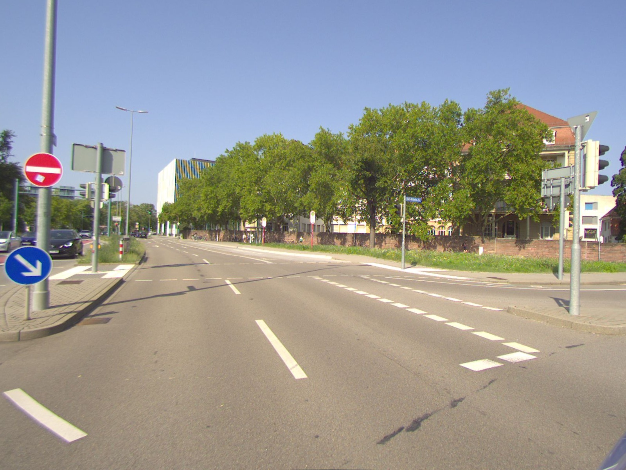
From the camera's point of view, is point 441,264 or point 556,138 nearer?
point 441,264

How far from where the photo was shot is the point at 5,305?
7506mm

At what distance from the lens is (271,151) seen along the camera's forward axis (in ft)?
204

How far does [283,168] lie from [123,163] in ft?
161

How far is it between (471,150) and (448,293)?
43.4m

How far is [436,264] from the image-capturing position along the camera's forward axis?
65.7ft

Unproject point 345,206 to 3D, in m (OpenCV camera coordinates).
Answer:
(4.37, -3.70, 51.81)

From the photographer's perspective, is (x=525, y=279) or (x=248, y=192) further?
(x=248, y=192)

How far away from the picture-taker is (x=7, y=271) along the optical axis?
6204 mm

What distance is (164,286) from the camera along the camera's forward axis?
10710 mm

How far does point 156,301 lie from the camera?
336 inches

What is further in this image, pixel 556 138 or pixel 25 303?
pixel 556 138

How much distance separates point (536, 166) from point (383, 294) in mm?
37695

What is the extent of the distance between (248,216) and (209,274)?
51.4 m

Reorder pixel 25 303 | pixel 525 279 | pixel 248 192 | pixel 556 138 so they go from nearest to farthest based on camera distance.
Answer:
pixel 25 303
pixel 525 279
pixel 556 138
pixel 248 192

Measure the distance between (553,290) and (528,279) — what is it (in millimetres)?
3771

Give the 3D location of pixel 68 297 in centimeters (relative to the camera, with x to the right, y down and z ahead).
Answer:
(-505, 124, 833)

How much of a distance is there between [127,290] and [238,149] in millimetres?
65203

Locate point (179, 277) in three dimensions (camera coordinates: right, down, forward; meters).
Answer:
(-4.36, 1.33, 13.03)

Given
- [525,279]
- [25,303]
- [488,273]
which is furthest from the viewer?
[488,273]

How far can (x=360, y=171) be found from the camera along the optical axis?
31337 mm

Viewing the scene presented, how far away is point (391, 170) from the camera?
33447 mm

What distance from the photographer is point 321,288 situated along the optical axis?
10804 millimetres
